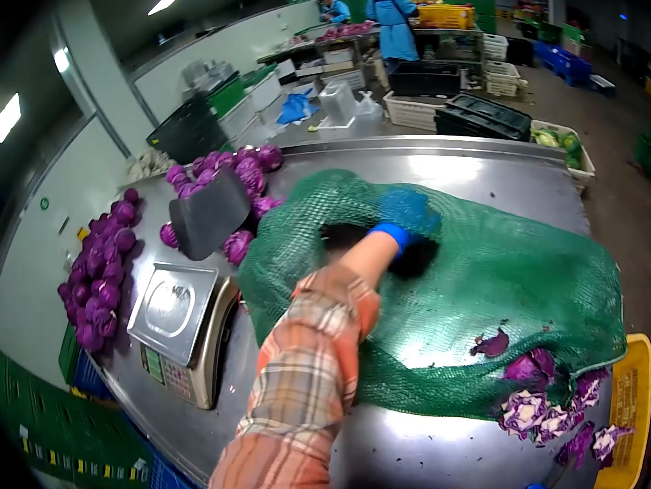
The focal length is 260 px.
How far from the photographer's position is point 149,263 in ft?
2.91

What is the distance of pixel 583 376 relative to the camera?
240mm

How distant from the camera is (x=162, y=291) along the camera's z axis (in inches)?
24.70

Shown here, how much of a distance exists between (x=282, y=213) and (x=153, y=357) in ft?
1.78

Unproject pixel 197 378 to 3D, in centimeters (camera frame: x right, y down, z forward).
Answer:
(-29.5, 29.4, 47.6)

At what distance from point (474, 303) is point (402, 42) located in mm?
2412

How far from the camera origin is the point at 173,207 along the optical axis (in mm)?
722

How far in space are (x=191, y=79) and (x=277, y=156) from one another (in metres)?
1.86

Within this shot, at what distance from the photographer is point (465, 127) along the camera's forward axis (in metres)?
1.27

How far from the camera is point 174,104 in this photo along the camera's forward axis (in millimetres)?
1754

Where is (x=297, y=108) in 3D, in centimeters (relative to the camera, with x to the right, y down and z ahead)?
(-33.2, -143.1, 249.8)

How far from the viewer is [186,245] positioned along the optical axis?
2.123 feet

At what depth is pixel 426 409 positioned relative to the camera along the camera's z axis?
309 millimetres

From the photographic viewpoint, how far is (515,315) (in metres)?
0.39

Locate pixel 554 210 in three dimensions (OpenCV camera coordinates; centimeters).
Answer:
(57.1, -8.8, 46.4)

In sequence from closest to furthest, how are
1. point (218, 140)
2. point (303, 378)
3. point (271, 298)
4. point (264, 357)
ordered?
point (303, 378) < point (264, 357) < point (271, 298) < point (218, 140)

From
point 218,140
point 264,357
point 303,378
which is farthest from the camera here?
point 218,140

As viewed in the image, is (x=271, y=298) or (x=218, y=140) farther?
(x=218, y=140)

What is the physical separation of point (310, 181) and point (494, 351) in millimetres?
449

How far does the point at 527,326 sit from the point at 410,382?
26.5 centimetres

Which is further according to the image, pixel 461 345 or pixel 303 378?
pixel 461 345

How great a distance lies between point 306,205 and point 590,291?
559 mm
